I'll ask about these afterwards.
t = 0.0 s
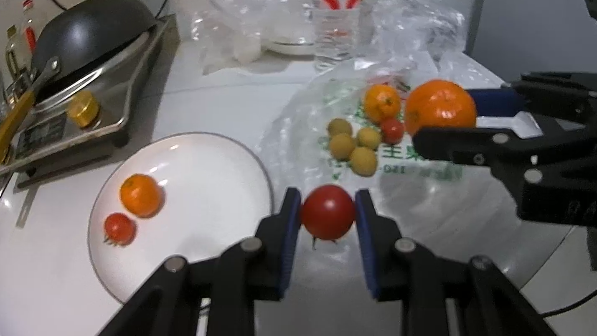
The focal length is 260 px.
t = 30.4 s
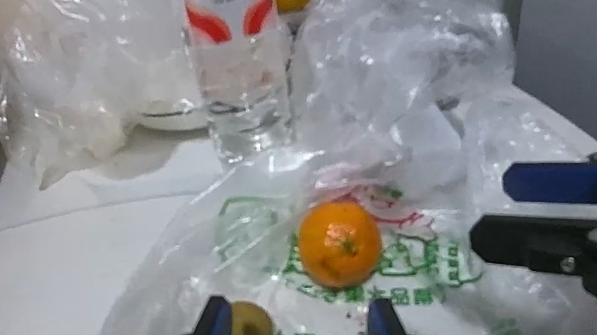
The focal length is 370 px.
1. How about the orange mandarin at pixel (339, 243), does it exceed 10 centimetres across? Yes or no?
no
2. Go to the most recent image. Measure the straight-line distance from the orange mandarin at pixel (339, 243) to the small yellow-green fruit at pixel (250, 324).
Estimated: 5.8 centimetres.
